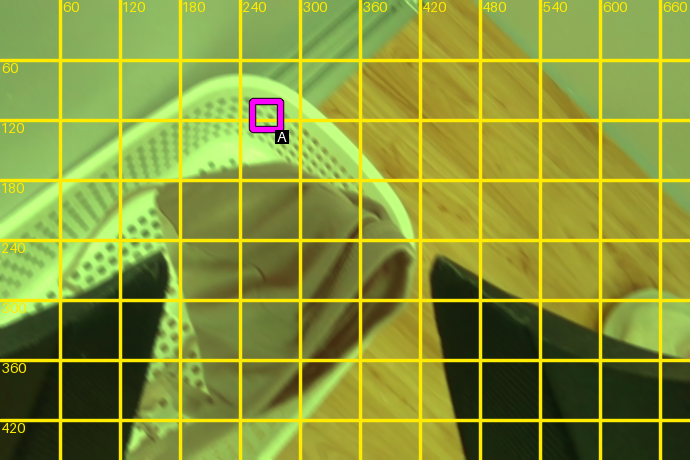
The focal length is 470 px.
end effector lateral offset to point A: 3.2 cm left.
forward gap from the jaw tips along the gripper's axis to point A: 25.7 cm.
